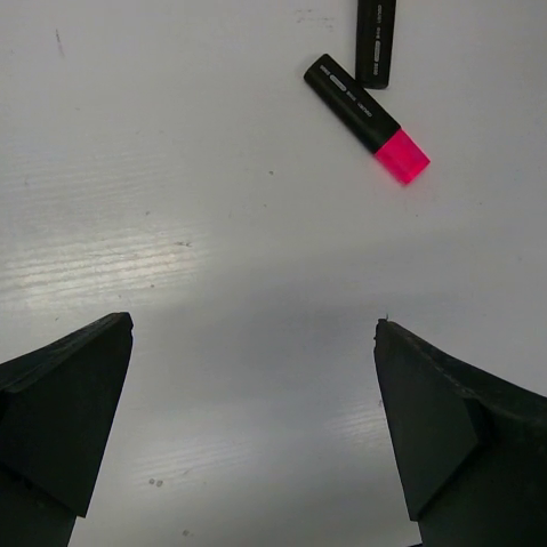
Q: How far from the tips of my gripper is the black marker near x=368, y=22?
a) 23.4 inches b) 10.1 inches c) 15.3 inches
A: b) 10.1 inches
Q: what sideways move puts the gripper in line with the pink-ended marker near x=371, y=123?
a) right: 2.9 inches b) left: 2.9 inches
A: a) right: 2.9 inches
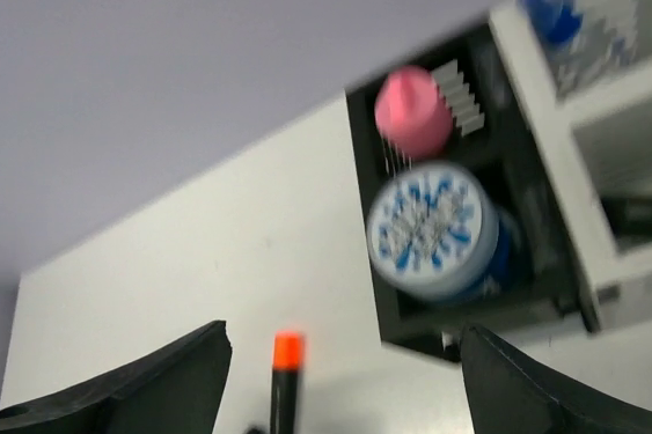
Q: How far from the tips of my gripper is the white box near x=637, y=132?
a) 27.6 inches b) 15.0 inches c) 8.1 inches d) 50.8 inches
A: c) 8.1 inches
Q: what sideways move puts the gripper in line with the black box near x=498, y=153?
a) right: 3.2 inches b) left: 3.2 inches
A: a) right: 3.2 inches
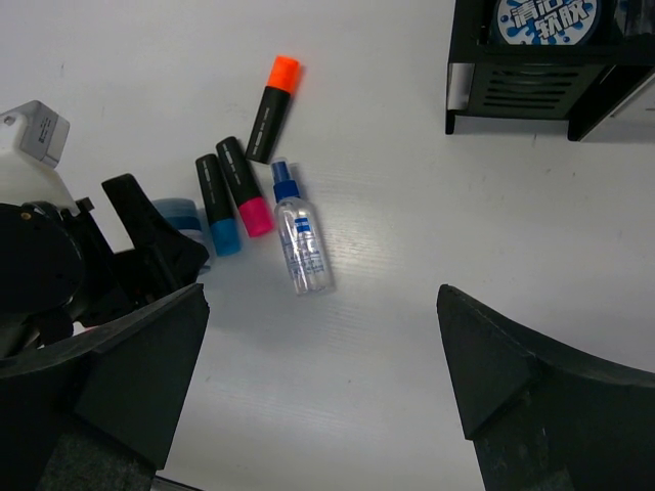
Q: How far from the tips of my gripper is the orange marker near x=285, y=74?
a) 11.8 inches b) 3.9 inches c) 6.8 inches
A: a) 11.8 inches
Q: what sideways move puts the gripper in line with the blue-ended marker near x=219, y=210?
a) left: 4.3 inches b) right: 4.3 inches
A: a) left: 4.3 inches
